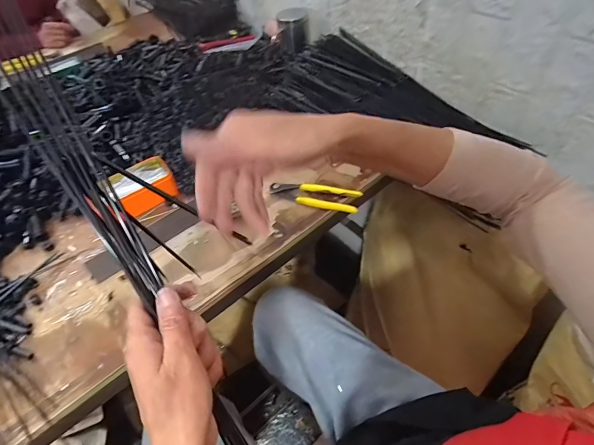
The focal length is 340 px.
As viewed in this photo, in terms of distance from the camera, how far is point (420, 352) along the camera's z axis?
2.885ft

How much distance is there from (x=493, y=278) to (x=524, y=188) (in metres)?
0.477

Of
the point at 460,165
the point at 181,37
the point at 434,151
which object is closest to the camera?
the point at 434,151

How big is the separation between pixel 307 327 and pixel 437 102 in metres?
0.506

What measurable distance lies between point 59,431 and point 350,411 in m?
0.387

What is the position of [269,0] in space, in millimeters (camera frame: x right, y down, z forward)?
(-75, -601, 921)

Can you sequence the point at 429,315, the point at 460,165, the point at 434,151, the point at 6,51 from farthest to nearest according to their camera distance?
1. the point at 6,51
2. the point at 429,315
3. the point at 460,165
4. the point at 434,151

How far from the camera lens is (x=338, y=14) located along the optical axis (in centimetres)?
77.0

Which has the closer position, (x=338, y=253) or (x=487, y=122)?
(x=487, y=122)

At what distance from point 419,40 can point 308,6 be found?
318 millimetres

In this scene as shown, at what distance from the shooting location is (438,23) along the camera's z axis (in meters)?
0.597

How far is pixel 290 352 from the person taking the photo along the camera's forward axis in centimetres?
53.2

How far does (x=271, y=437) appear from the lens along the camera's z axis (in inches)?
39.57

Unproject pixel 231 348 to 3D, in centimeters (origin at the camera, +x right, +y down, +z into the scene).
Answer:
(-22.9, 43.9, 118.9)

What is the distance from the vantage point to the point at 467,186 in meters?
0.356

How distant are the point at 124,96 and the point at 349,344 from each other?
2.312 ft

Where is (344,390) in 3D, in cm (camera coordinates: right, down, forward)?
(7.0, 24.8, 50.2)

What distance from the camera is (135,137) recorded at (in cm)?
67.5

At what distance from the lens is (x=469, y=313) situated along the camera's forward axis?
0.804 meters

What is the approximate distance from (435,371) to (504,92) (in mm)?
667

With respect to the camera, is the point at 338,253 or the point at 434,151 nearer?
the point at 434,151

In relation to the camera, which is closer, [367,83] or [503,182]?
[503,182]

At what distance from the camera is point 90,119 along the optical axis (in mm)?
689
